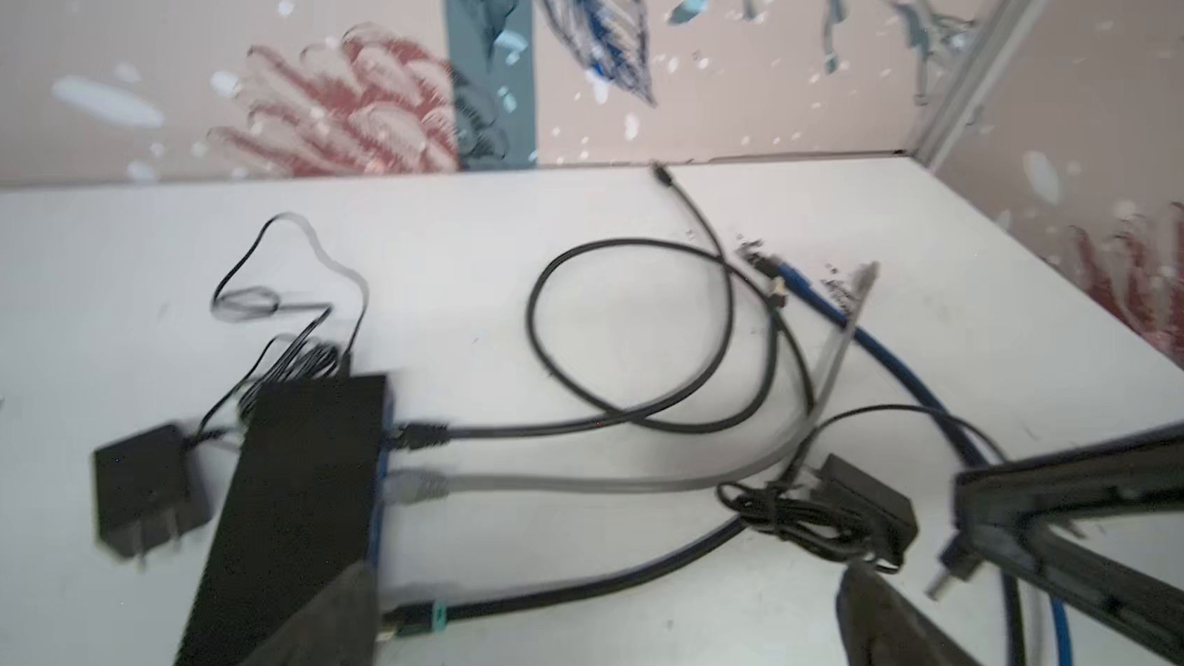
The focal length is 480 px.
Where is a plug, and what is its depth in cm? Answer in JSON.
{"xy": [149, 487], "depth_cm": 22.4}
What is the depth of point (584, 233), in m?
0.447
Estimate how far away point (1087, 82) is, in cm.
52.3
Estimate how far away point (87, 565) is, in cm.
22.1
